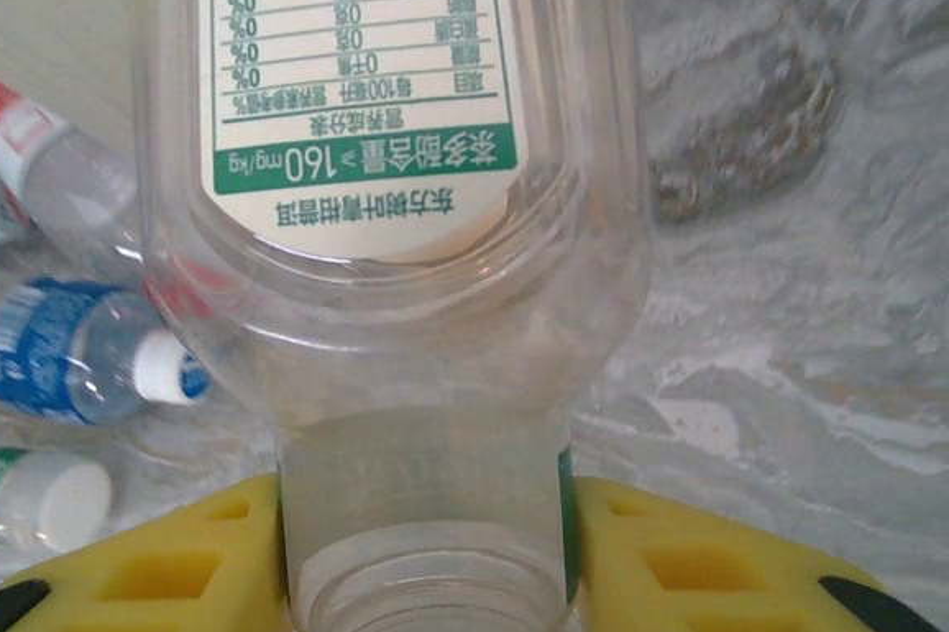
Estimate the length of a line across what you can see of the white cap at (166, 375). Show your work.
Physical span ≈ 3.3 cm
Edge pixels: (140, 345), (191, 403)
Span in pixels = sqrt((191 - 140)^2 + (403 - 345)^2) = 77 px
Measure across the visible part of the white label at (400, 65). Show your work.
Physical span ≈ 3.4 cm
Edge pixels: (201, 65), (514, 65)
Span in pixels = 514 - 201 = 313 px
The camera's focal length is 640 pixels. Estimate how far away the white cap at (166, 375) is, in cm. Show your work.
Depth = focal length * physical span / span in pixels = 640 * 3.3 / 77 = 27.4 cm
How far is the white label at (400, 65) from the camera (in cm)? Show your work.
Depth = focal length * physical span / span in pixels = 640 * 3.4 / 313 = 7.0 cm
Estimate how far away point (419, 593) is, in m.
0.07
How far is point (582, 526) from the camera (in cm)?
7.7
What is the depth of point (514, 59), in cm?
6.6
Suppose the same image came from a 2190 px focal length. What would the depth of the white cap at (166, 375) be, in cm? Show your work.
Depth = focal length * physical span / span in pixels = 2190 * 3.3 / 77 = 93.9 cm
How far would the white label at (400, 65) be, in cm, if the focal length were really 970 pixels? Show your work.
Depth = focal length * physical span / span in pixels = 970 * 3.4 / 313 = 10.5 cm
